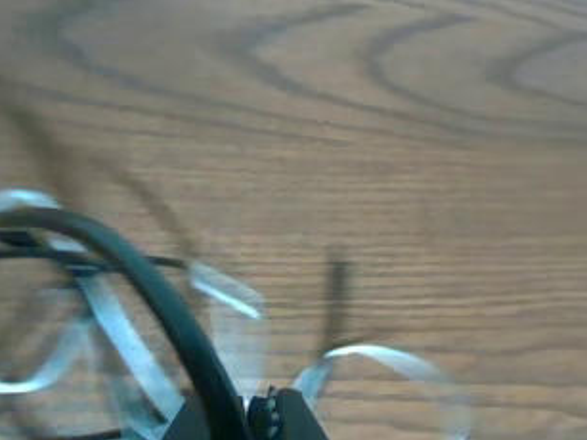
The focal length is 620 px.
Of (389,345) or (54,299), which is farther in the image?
(389,345)

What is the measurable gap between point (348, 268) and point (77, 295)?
160mm

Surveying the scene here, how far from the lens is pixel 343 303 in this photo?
0.376 m

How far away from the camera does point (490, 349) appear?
41.3 centimetres

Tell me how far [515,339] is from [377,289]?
107mm

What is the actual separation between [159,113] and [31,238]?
0.099m

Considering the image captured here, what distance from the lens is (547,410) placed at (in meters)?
0.424

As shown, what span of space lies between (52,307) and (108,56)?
14.1 cm

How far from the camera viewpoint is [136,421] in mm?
318

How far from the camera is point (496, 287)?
0.423 m

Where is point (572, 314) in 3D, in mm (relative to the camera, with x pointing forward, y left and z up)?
(445, -192, -65)

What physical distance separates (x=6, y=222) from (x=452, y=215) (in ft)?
0.898

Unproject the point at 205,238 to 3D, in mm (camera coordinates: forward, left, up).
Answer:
(349, 50, -10)

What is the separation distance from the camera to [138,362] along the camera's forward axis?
323 mm

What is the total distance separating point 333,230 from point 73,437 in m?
0.185

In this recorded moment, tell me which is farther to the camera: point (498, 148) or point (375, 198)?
point (498, 148)

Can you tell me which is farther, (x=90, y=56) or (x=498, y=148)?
(x=498, y=148)

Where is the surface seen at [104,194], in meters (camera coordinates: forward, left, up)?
(0.329, 0.103, 0.014)

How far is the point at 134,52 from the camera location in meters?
0.348

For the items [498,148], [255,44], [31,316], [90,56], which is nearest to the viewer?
[31,316]

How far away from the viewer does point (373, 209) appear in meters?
0.395

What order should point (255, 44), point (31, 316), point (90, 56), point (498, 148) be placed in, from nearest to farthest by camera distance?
point (31, 316) < point (90, 56) < point (255, 44) < point (498, 148)

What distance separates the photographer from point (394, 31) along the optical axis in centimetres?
42.4
